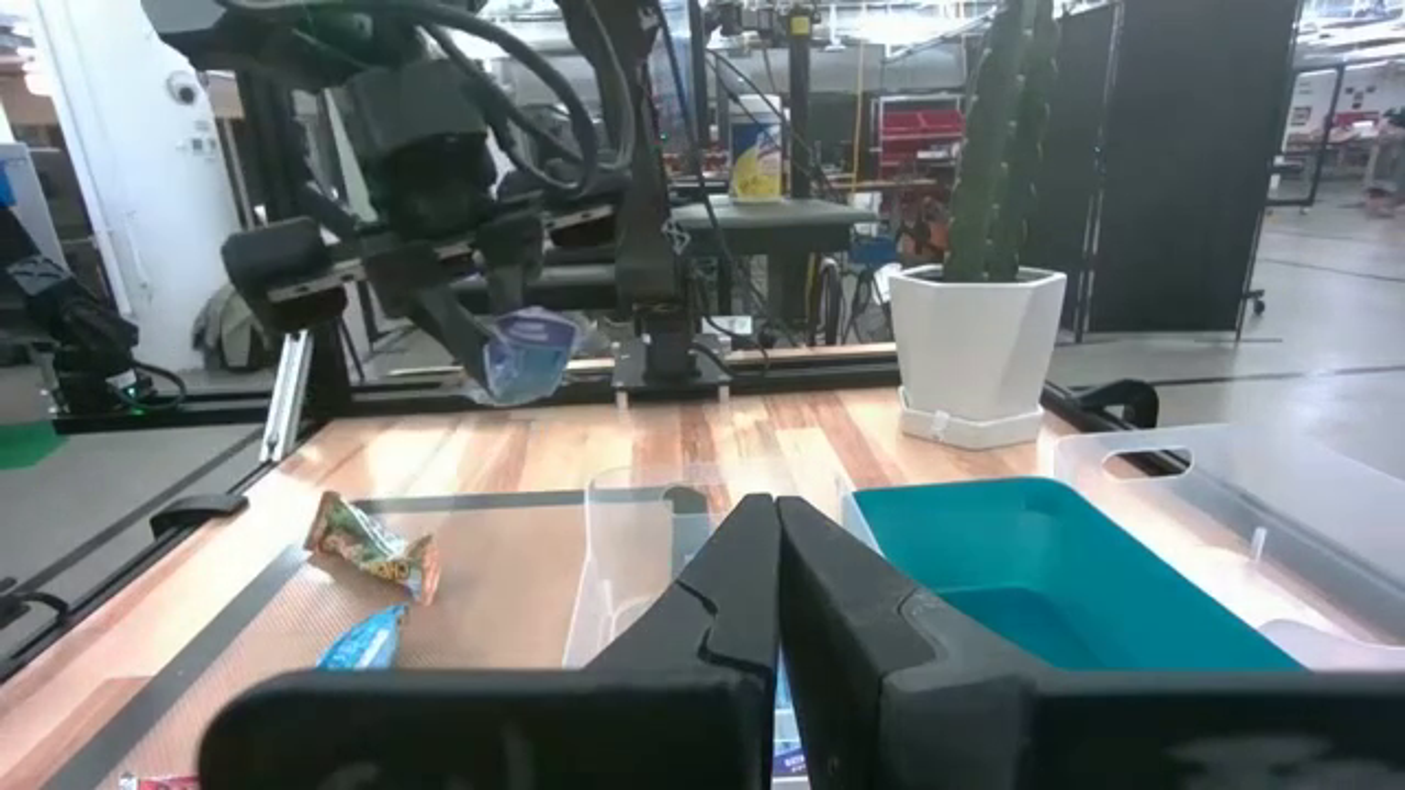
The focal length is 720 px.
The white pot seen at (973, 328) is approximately 12.5 cm in width.
